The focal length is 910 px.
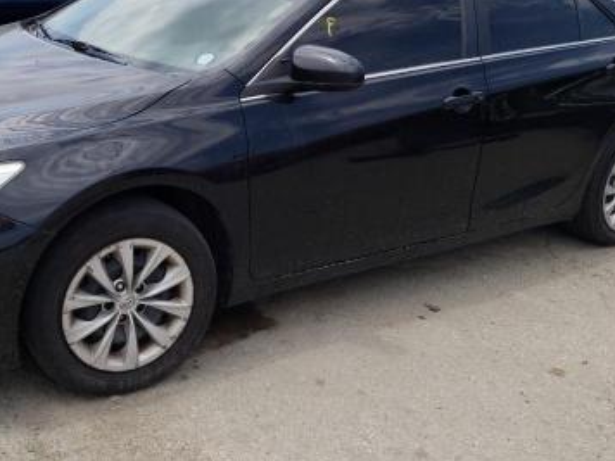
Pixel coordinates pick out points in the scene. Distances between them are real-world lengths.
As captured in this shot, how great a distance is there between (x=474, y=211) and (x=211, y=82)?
150 cm

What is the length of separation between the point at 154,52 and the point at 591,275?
2531 mm

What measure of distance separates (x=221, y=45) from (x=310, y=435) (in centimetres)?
149

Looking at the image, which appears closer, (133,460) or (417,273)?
(133,460)

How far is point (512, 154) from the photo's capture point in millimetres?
4236

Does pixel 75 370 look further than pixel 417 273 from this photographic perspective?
No

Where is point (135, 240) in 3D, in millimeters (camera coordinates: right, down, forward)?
(-584, 36, 3061)

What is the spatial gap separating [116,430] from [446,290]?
1907 mm

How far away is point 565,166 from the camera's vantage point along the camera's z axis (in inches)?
179

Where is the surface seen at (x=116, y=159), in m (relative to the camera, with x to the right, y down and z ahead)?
(-0.63, -0.23, 2.96)

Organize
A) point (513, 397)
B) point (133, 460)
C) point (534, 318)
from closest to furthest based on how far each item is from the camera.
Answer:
1. point (133, 460)
2. point (513, 397)
3. point (534, 318)

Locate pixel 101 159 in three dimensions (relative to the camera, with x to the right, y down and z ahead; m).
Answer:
(-0.68, -0.23, 2.93)

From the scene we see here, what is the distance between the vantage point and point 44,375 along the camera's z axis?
3.26 metres

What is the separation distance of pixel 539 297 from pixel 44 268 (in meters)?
2.47

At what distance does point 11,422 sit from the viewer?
3.02 metres

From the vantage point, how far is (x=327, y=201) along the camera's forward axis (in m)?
3.60

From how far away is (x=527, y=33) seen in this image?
14.1 ft

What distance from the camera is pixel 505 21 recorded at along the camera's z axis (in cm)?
420

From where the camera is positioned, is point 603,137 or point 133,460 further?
point 603,137

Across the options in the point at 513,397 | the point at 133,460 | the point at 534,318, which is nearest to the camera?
the point at 133,460

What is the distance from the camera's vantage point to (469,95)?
396 cm

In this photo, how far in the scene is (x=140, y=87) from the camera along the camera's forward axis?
3.22 metres

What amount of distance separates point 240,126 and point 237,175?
0.18 metres
